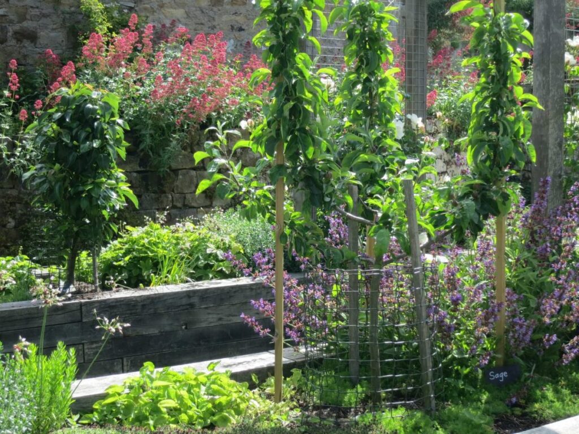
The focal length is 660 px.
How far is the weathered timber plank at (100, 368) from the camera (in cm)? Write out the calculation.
Opposite edges: (79, 371), (122, 364)
Physical size ~ 29.1 cm
Size in pixels = sqrt((122 - 79)**2 + (371 - 364)**2) = 44 px
Distance from the camera = focal length * physical size / size in pixels = 660 * 29.1 / 44 = 436.5 cm
